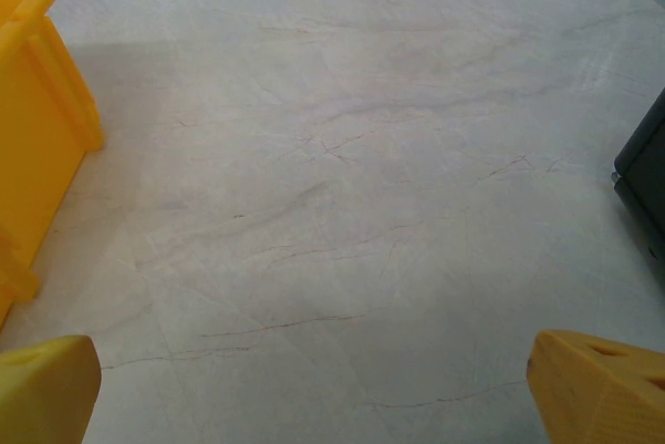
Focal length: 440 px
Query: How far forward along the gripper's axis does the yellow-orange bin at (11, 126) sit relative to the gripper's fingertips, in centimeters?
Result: Close to 10.1 cm.
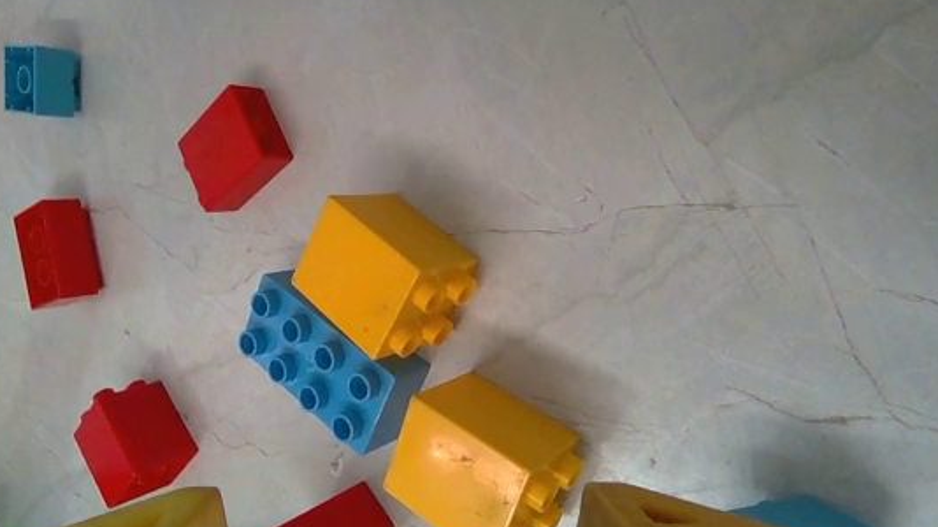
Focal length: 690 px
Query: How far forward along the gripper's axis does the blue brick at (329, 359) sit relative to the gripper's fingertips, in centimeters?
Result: Close to 11.9 cm.
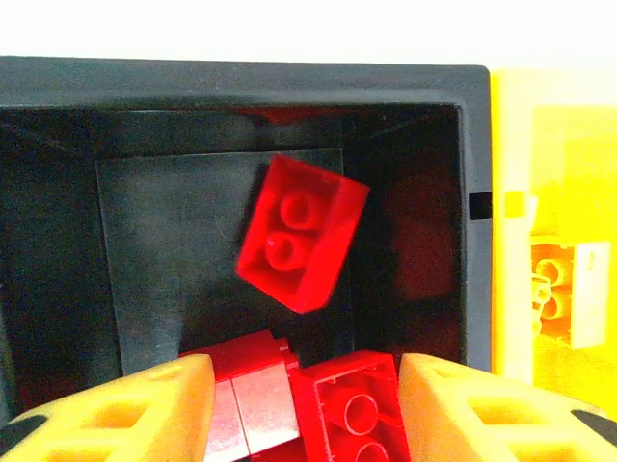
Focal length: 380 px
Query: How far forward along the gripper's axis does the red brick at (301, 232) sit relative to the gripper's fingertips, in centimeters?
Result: Close to 5.9 cm.
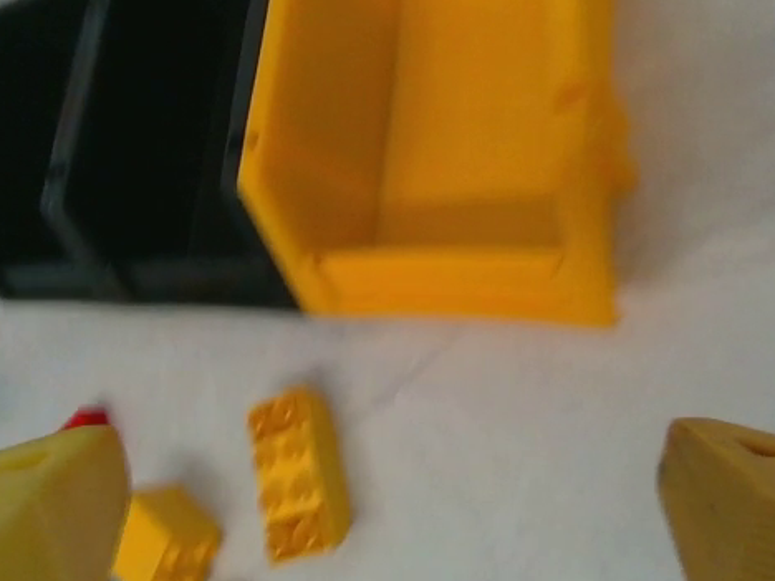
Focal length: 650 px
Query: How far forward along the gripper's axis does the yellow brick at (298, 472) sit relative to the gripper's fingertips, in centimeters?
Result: Close to 11.8 cm.
